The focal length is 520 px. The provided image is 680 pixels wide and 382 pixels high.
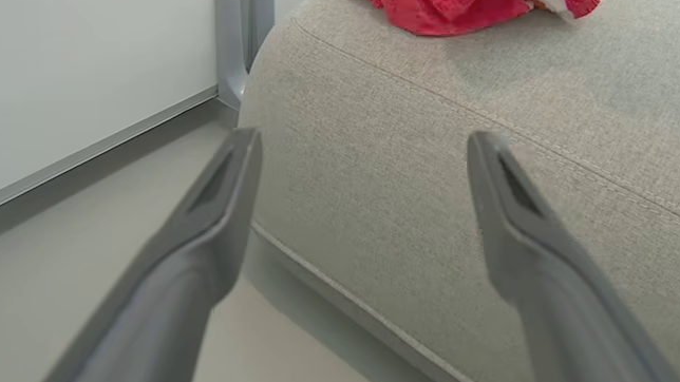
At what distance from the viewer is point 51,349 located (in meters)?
0.53

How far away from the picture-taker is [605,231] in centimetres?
32.2

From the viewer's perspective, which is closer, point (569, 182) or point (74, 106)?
point (569, 182)

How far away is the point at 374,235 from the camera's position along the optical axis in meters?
0.42

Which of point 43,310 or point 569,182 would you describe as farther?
point 43,310

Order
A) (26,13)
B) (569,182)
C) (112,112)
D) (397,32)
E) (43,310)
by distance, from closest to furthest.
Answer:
(569,182) < (397,32) < (26,13) < (43,310) < (112,112)

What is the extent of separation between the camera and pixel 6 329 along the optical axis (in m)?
0.54

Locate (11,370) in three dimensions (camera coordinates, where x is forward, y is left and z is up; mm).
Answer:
(515, 316, -172)

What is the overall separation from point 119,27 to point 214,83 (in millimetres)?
200

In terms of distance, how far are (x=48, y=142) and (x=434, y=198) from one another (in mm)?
468

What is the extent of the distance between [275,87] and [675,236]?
12.24 inches

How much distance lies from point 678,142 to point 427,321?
23.1 cm

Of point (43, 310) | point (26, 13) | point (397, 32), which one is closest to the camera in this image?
point (397, 32)

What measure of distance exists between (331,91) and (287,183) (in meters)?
0.10

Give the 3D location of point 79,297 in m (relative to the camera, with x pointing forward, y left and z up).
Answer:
(0.580, 0.283, -0.115)

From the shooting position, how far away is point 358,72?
0.39 metres

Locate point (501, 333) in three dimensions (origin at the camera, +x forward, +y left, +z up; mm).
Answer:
(390, -118, -104)

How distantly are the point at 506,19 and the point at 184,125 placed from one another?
1.840 ft

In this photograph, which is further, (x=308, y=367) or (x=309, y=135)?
(x=308, y=367)

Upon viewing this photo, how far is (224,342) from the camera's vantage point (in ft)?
1.86

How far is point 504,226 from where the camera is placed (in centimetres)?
8.7

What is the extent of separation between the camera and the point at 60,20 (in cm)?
52.6

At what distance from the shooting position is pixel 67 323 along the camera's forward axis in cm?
55.7
